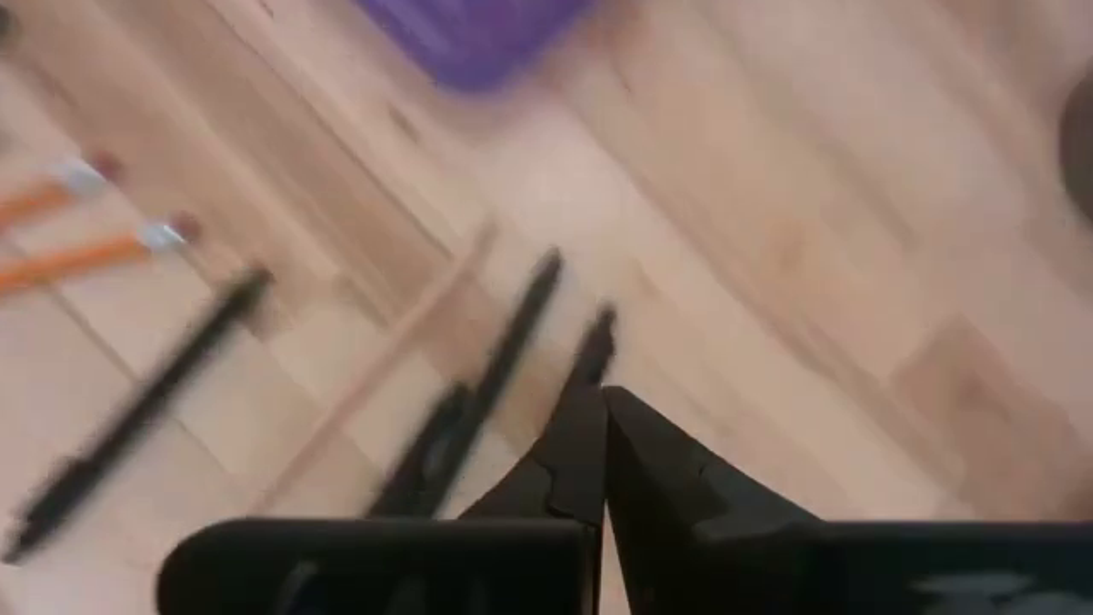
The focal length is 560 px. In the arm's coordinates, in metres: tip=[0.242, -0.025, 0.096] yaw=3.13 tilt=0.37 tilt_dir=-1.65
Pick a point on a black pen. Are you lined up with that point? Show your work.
Black pen: pixel (58, 501)
Spot straight below the gripper: (564, 357)
Offset right in the picture: about -0.194 m
Offset up in the picture: about -0.055 m
Picture right, in the arm's axes = (cos(yaw), sin(yaw)) = (cos(3.13), sin(3.13)) = (-1.000, 0.012)
Picture up, in the arm's axes = (-sin(yaw), cos(yaw)) = (-0.012, -1.000)
Move = offset right * picture right + offset up * picture up = -0.194 * (-1.000, 0.012) + (-0.055) * (-0.012, -1.000) = (0.195, 0.053) m
Target = tip + move = (0.242, -0.025) + (0.195, 0.053) = (0.437, 0.028) m
Distance to move = sqrt(0.195^2 + 0.053^2) = 0.202 m
Lined up (within 0.02 m)? 0.202 >= 0.02, so no
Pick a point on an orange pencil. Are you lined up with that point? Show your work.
Orange pencil: pixel (173, 233)
Spot straight below the gripper: (564, 357)
Offset right in the picture: about -0.159 m
Offset up in the picture: about 0.049 m
Picture right, in the arm's axes = (cos(yaw), sin(yaw)) = (cos(3.13), sin(3.13)) = (-1.000, 0.012)
Picture up, in the arm's axes = (-sin(yaw), cos(yaw)) = (-0.012, -1.000)
Move = offset right * picture right + offset up * picture up = -0.159 * (-1.000, 0.012) + 0.049 * (-0.012, -1.000) = (0.158, -0.051) m
Target = tip + move = (0.242, -0.025) + (0.158, -0.051) = (0.400, -0.076) m
Distance to move = sqrt(0.158^2 + (-0.051)^2) = 0.166 m
Lined up (within 0.02 m)? 0.166 >= 0.02, so no
